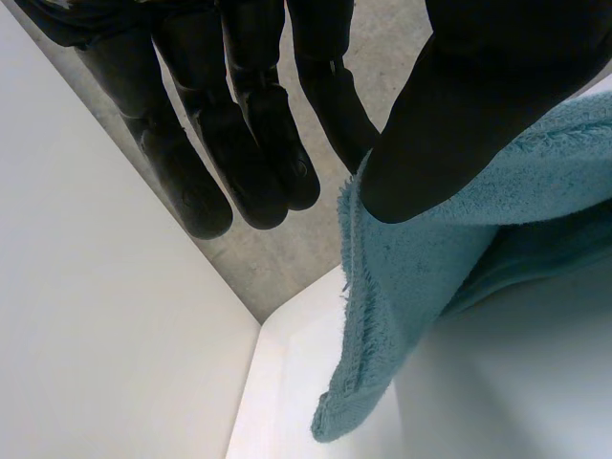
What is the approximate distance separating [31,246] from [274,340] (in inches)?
12.40

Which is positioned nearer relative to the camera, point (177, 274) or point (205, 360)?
point (205, 360)

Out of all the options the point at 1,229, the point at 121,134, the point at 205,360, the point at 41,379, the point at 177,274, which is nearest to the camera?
the point at 41,379

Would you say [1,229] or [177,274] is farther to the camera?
[177,274]

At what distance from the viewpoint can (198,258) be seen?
0.600 metres

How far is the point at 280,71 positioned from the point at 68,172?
1.096 feet

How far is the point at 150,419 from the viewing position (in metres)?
0.314

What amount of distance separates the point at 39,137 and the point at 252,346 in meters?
0.387

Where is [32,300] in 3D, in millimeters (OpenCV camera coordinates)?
(-214, 53, 290)

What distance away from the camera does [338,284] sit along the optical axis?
0.563 meters

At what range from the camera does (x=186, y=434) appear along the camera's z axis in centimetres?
33.7

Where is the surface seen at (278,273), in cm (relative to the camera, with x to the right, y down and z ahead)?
(-4.8, 7.1, 64.8)

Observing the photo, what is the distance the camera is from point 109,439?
27.1 cm

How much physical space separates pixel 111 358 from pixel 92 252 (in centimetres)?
12.1

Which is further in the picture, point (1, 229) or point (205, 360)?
point (205, 360)

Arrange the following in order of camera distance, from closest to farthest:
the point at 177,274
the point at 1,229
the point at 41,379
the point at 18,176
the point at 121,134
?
1. the point at 41,379
2. the point at 1,229
3. the point at 18,176
4. the point at 177,274
5. the point at 121,134

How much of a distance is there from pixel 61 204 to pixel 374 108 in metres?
0.449

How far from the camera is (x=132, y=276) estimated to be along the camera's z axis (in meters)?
0.419

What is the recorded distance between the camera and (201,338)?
0.462m

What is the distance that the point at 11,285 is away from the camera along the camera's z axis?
283 mm

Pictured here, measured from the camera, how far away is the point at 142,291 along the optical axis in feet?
1.379

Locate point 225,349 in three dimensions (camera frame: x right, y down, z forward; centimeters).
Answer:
(-10.7, 15.3, 49.0)

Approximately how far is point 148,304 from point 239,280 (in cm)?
24.3
